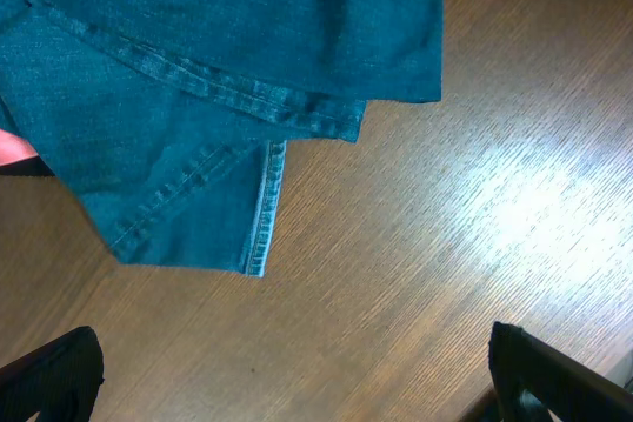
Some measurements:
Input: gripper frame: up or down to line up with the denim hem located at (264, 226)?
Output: down
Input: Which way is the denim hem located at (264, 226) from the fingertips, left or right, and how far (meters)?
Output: 0.015 meters to the left
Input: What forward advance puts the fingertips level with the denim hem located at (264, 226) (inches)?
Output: 7.2 inches
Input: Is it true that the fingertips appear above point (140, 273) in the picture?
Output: no
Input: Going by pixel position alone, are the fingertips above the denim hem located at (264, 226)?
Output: no
